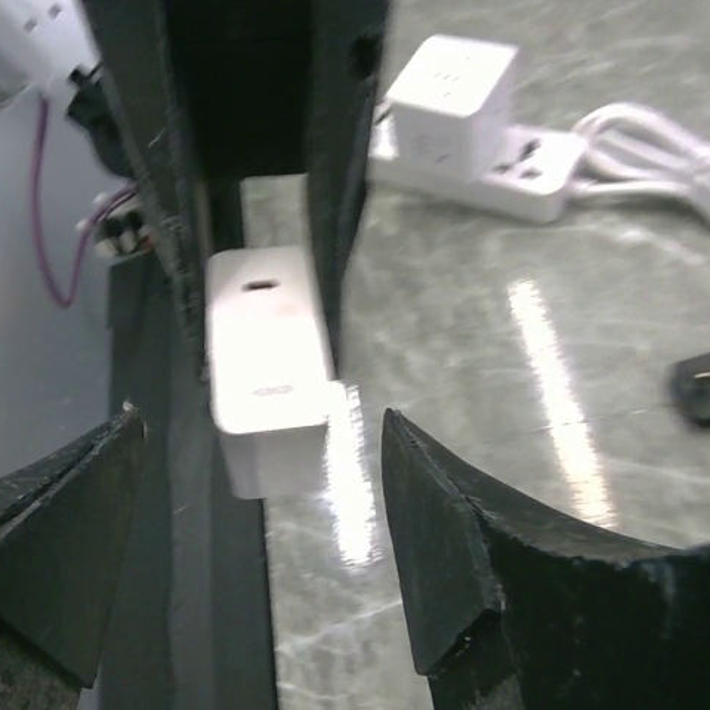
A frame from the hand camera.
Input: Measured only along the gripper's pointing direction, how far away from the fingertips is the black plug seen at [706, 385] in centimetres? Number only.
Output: 9.9
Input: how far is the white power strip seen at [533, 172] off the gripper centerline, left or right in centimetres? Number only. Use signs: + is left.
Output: -16.8
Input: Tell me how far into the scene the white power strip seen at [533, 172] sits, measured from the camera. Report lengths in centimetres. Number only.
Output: 37.6
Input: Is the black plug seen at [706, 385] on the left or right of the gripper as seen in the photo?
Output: right
